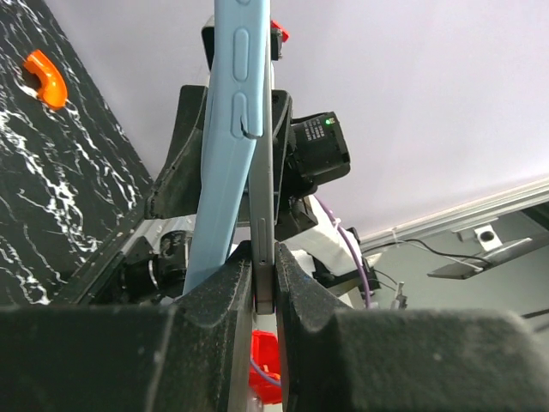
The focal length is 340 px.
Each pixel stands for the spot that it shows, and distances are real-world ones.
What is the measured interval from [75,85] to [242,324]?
645 mm

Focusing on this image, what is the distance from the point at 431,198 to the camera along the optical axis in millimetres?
761

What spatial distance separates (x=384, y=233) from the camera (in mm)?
794

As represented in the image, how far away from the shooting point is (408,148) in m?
0.705

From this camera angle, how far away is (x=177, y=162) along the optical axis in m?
0.222

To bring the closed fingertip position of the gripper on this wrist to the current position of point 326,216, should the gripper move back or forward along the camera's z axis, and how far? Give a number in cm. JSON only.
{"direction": "forward", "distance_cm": 31.8}

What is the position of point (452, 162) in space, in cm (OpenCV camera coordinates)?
(39.6, -9.9, 71.8)

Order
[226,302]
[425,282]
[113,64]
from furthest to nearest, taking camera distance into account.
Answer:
[425,282]
[113,64]
[226,302]

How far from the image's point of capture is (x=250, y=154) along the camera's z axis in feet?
0.322

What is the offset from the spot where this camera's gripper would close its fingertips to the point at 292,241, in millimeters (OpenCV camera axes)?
(34, 26, 301)

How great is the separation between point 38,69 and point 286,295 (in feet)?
1.894

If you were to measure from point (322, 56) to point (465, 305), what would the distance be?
2938mm

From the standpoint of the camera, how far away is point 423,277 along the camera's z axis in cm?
314.7

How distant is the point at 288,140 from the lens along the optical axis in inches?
12.54

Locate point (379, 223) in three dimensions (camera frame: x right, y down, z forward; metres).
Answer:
(0.264, 0.035, 0.797)

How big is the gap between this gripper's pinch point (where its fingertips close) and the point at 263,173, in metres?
0.051

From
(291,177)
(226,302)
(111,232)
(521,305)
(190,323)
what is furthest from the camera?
(521,305)

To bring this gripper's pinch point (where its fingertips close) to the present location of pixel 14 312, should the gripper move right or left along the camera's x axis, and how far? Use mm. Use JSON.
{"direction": "left", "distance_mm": 24}

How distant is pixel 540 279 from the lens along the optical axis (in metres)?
2.803

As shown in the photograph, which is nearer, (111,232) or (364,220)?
(111,232)

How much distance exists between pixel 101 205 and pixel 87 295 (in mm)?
153

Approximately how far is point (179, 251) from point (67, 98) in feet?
1.061

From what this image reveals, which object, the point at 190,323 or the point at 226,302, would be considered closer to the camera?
the point at 190,323

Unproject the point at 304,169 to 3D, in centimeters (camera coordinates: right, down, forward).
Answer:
(3.5, -3.9, 33.1)

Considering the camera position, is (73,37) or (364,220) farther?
(364,220)

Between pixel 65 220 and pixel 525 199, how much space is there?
88.1 centimetres

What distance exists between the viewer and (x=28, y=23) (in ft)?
1.723
